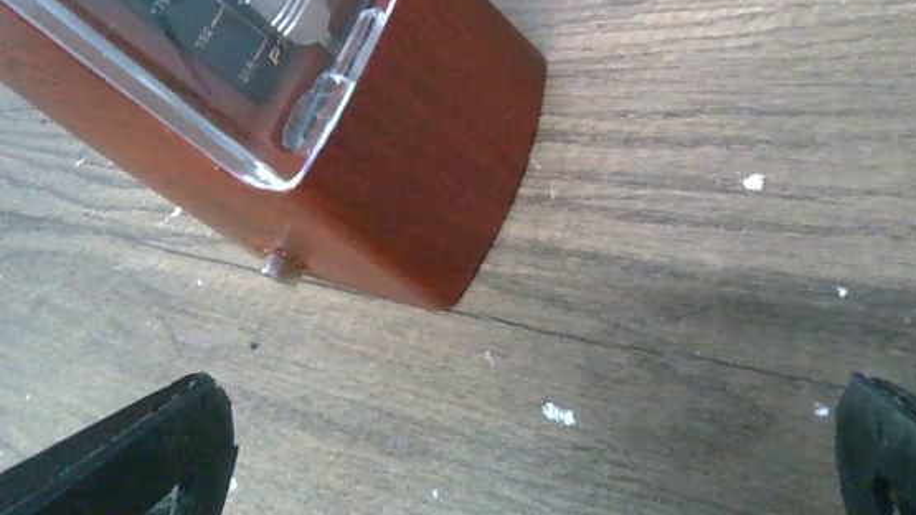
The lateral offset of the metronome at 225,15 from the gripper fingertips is 0.070 metres left.
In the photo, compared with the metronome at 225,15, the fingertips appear lower.
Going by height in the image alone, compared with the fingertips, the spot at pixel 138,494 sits lower.
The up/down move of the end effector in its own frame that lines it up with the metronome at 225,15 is 0.045 metres up.
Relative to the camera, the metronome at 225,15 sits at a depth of 0.144 metres.
